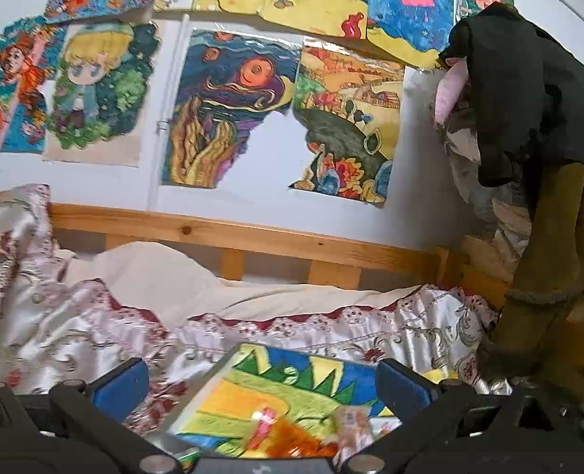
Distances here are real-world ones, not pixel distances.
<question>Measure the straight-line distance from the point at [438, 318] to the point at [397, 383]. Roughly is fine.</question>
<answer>57 centimetres</answer>
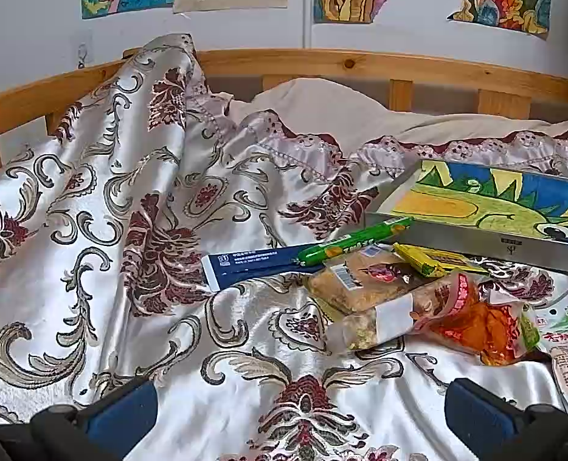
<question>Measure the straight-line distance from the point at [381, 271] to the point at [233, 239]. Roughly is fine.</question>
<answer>17 centimetres</answer>
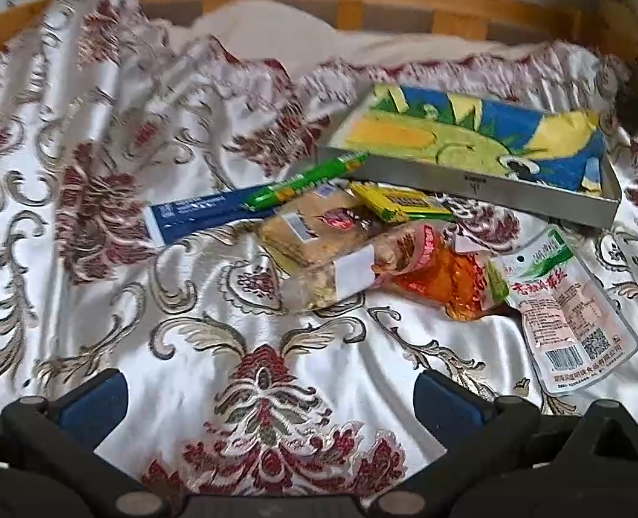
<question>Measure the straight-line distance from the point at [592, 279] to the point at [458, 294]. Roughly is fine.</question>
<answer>12 centimetres</answer>
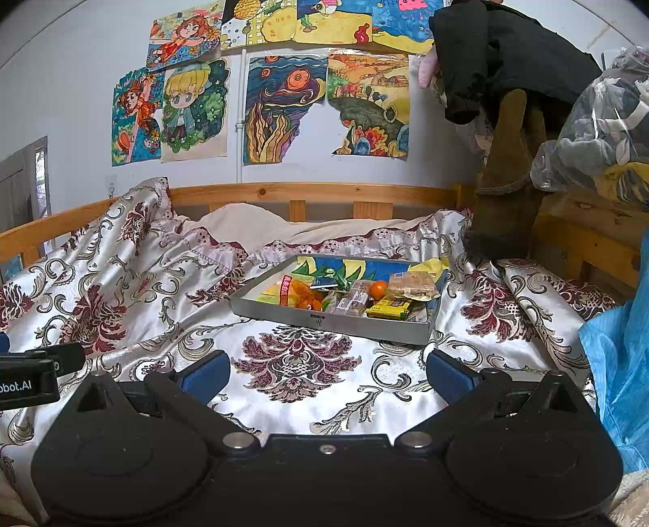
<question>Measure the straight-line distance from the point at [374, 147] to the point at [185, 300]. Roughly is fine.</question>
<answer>70 centimetres</answer>
